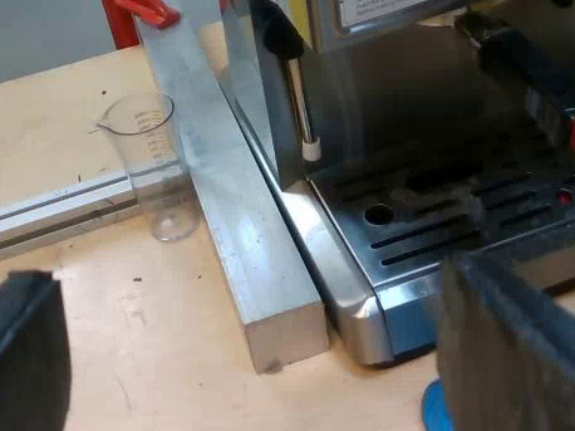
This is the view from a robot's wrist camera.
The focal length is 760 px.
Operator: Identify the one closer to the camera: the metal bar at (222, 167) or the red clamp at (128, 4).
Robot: metal bar
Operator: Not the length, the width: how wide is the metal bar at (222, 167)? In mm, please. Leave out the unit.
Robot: 50
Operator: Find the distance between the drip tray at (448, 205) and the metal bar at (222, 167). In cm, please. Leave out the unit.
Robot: 17.1
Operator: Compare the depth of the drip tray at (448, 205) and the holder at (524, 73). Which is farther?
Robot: drip tray
